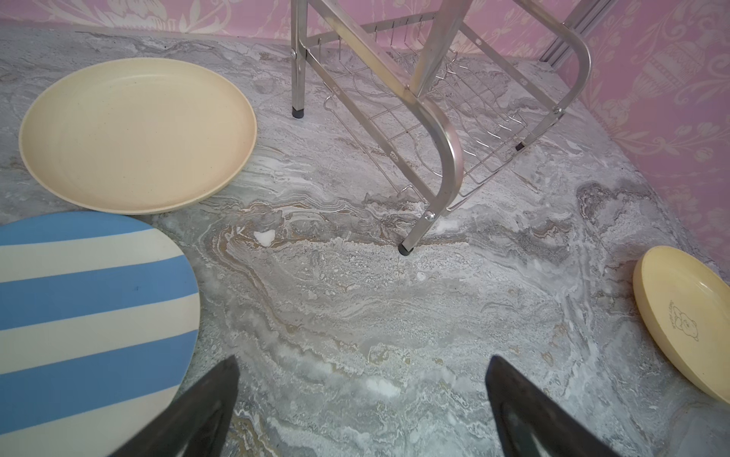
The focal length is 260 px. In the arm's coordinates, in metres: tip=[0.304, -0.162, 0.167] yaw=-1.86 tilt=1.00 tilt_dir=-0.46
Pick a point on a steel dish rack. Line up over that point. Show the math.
Steel dish rack: pixel (427, 80)
Going straight down, the gripper lands at: (314, 376)
Gap right in the picture: about 0.049 m
Gap up in the picture: about 0.170 m
Picture right, in the arm's axes = (cos(yaw), sin(yaw)) = (cos(-1.86), sin(-1.86)) = (-0.285, -0.958)
Picture up, in the arm's axes = (-sin(yaw), cos(yaw)) = (0.958, -0.285)
Move = gap right * picture right + gap up * picture up = 0.049 * (-0.285, -0.958) + 0.170 * (0.958, -0.285) = (0.149, -0.095) m
New position = tip + move = (0.304, -0.162) + (0.149, -0.095) = (0.453, -0.257) m
Distance to move = sqrt(0.149^2 + (-0.095)^2) = 0.177 m
Lined up before the move (within 0.02 m)? 0.177 >= 0.02, so no
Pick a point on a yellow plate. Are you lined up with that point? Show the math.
Yellow plate: pixel (138, 135)
Going straight down, the gripper lands at: (314, 376)
Gap right in the picture: about -0.211 m
Gap up in the picture: about 0.219 m
Picture right, in the arm's axes = (cos(yaw), sin(yaw)) = (cos(-1.86), sin(-1.86)) = (-0.285, -0.958)
Picture up, in the arm's axes = (-sin(yaw), cos(yaw)) = (0.958, -0.285)
Move = gap right * picture right + gap up * picture up = -0.211 * (-0.285, -0.958) + 0.219 * (0.958, -0.285) = (0.270, 0.140) m
New position = tip + move = (0.304, -0.162) + (0.270, 0.140) = (0.574, -0.022) m
Distance to move = sqrt(0.270^2 + 0.140^2) = 0.304 m
Lined up (within 0.02 m)? 0.304 >= 0.02, so no
